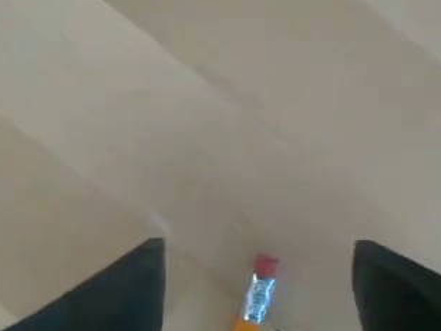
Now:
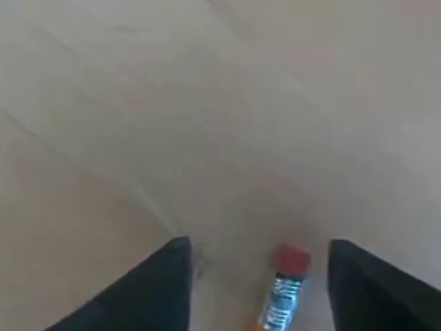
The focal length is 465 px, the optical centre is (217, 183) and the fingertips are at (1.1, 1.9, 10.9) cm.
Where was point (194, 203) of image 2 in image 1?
[190, 220]
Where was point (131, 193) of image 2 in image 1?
[143, 213]
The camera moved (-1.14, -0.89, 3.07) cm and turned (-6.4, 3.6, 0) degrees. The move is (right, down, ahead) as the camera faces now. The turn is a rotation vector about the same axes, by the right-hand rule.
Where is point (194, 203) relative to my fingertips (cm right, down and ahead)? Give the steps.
Same point in image 1: (190, 220)
Lens distortion: small
Corrected for the turn = (190, 220) rotated by (6.4, -3.6, 0) degrees = (161, 168)
Shift in y = 168 − 203 = -35 px
Pixels from centre = 168 − 183 = -15 px
Depth = (focal length × move down − pixels from centre × move ahead) / shift = (465 × (-0.89) − (-15) × 3.07) / (-35) = (-413.85 − (-46.05)) / (-35) = -367.8 / (-35) = 10.5 cm
Right of the camera = (x − centre x) × depth / focal length = (194 − 217) × 10.5 / 465 = -0.5 cm
Down from the camera = (y − centre y) × depth / focal length = (203 − 183) × 10.5 / 465 = 0.5 cm
Offset = (right, down, depth) − fingertips = (-0.5, 0.5, 10.5) − (1.1, 1.9, 10.9) = (-1.6, -1.4, -0.4) cm
Would closing now pinch that exact spot? maybe
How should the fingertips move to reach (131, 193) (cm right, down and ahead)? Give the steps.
Same point in image 1: (143, 213)
Lens distortion: small
Corrected for the turn = (143, 213) rotated by (6.4, -3.6, 0) degrees = (113, 161)
Shift in y = 161 − 193 = -32 px
Pixels from centre = 161 − 183 = -22 px
Depth = (focal length × move down − pixels from centre × move ahead) / shift = (465 × (-0.89) − (-22) × 3.07) / (-32) = (-413.85 − (-67.54)) / (-32) = -346.31 / (-32) = 10.8 cm
Right of the camera = (x − centre x) × depth / focal length = (131 − 217) × 10.8 / 465 = -2.0 cm
Down from the camera = (y − centre y) × depth / focal length = (193 − 183) × 10.8 / 465 = 0.2 cm
Offset = (right, down, depth) − fingertips = (-2.0, 0.2, 10.8) − (1.1, 1.9, 10.9) = (-3.1, -1.7, -0.1) cm
Would closing now pinch that exact spot? maybe
